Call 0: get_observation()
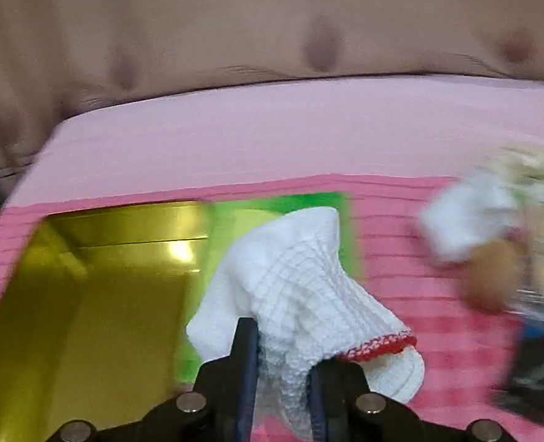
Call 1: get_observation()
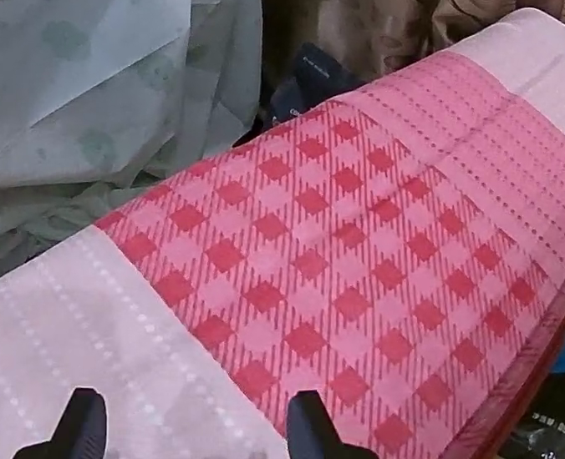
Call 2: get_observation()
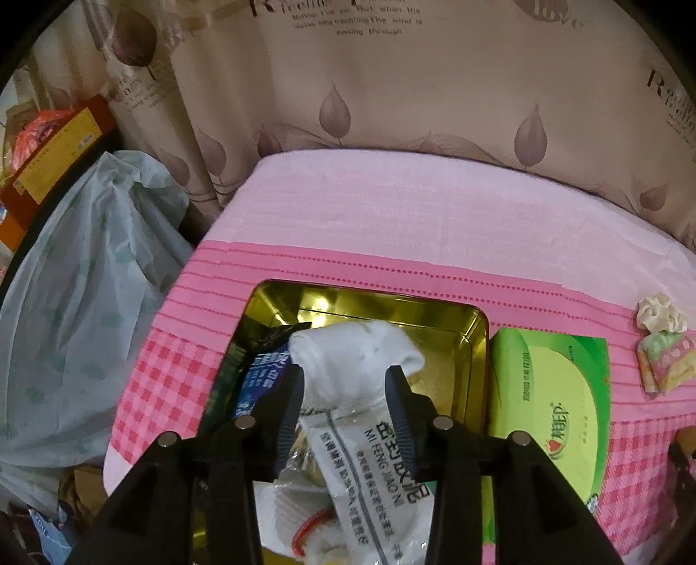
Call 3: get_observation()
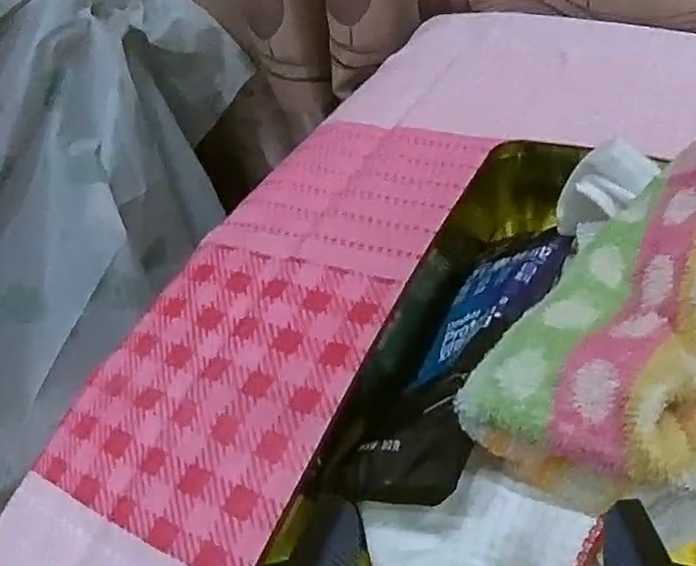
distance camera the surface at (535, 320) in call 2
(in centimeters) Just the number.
19.7
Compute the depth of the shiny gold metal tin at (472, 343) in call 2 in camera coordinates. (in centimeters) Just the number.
18.1
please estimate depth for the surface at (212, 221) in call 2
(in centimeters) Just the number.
51.2
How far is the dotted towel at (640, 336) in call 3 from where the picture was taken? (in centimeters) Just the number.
14.5
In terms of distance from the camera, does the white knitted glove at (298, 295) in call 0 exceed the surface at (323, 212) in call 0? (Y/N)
N
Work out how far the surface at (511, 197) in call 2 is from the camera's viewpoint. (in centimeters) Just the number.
27.9
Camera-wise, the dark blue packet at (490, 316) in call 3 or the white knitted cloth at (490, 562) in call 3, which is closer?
white knitted cloth
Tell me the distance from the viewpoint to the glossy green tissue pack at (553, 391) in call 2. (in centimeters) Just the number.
11.1
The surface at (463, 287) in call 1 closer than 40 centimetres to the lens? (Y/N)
Y
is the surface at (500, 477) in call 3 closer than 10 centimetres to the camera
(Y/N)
N
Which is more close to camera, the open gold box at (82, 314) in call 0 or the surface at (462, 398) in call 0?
surface at (462, 398) in call 0
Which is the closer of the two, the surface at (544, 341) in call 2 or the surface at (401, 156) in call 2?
surface at (544, 341) in call 2
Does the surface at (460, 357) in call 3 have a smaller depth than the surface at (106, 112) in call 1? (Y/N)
Y
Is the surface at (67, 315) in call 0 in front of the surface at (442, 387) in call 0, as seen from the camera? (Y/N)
N
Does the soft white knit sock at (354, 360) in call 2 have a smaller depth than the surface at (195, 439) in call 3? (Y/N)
Y
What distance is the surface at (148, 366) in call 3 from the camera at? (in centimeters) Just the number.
29.9
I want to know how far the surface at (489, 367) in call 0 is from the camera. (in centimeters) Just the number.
20.7
